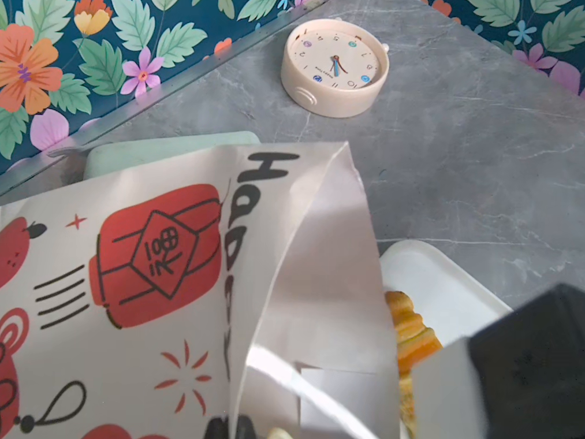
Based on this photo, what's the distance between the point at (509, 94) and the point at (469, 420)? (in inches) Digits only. 22.0
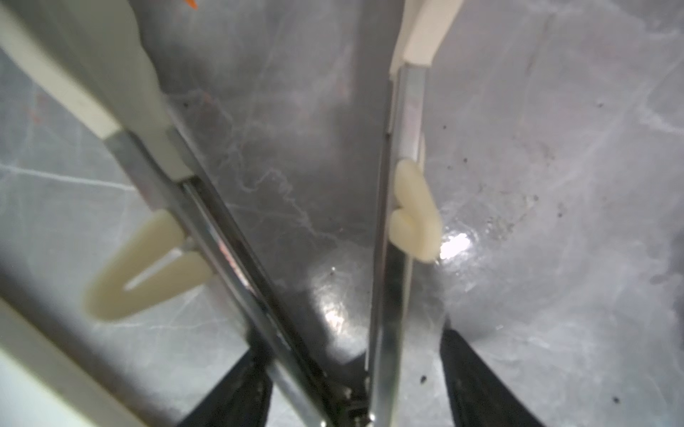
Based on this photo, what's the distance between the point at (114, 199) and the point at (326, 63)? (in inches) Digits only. 3.3
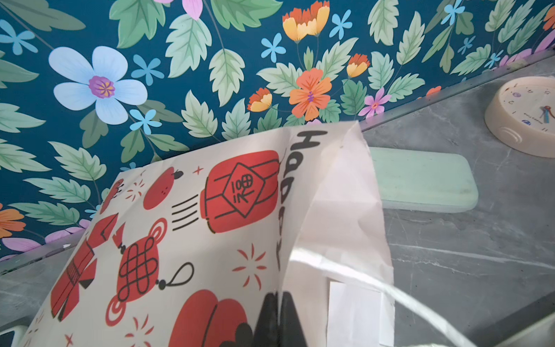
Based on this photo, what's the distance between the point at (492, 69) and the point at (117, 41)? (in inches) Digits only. 25.0
